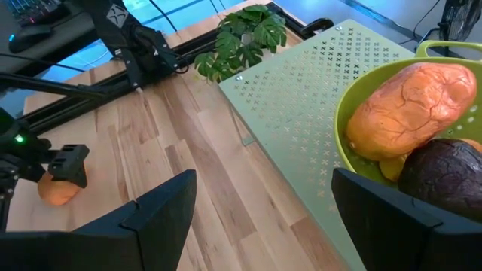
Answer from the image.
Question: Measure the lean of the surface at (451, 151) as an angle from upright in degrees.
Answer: around 63°

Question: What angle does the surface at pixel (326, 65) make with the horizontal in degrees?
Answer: around 1°

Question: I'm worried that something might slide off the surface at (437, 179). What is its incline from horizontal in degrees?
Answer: around 38°

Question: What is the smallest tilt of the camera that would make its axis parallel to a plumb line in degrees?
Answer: around 37°

